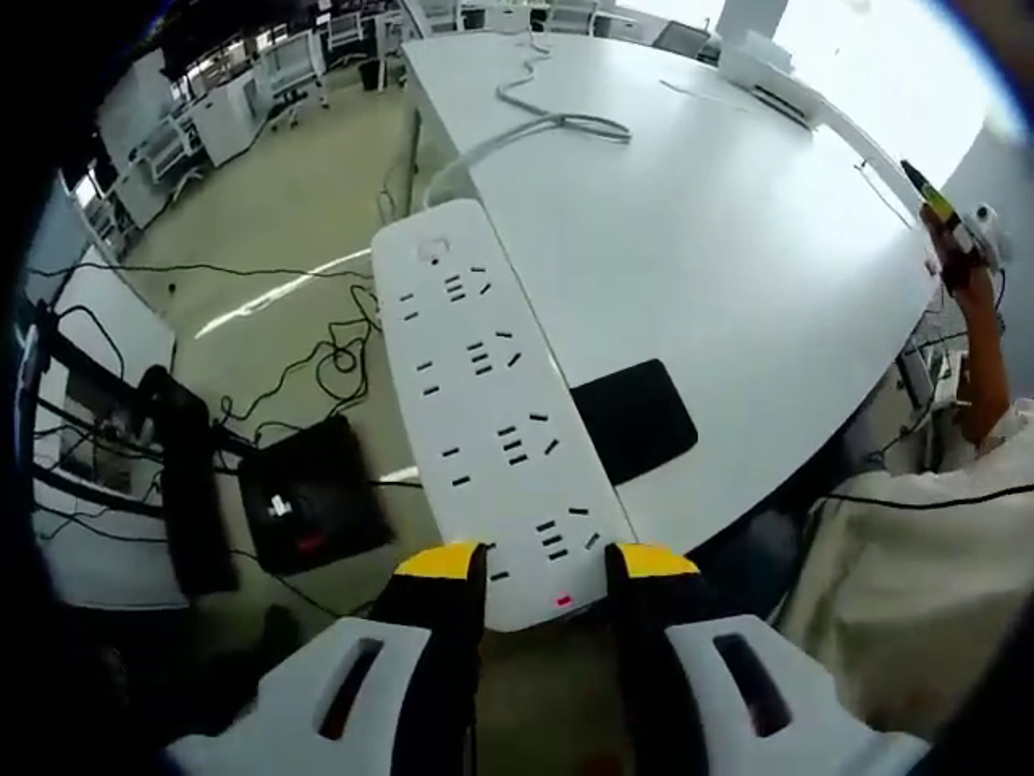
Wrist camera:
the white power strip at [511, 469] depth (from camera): 133 millimetres.
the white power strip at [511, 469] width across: 71 millimetres.
